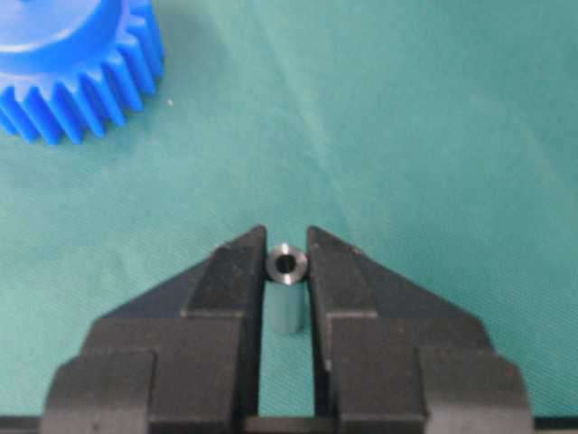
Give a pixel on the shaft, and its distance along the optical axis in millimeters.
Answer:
(287, 293), 143 millimeters

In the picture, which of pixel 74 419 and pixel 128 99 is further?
pixel 128 99

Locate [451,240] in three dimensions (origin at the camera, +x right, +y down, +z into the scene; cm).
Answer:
(6.0, 0.6, 21.1)

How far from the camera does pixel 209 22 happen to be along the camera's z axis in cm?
25.7

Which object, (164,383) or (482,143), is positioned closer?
(164,383)

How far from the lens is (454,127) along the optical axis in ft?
0.759

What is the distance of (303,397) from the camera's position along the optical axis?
0.619ft

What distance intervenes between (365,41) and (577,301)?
13.3cm

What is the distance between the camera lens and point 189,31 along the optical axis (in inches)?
10.03

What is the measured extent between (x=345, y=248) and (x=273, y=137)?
0.107 metres

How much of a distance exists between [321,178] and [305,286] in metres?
0.082

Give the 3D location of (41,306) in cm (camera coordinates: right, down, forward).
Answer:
(-8.5, 2.8, 20.4)

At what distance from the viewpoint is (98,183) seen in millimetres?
225

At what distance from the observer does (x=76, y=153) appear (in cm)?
23.0

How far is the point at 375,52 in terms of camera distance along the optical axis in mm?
248

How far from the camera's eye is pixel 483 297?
0.663 ft

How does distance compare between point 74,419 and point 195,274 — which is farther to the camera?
point 195,274
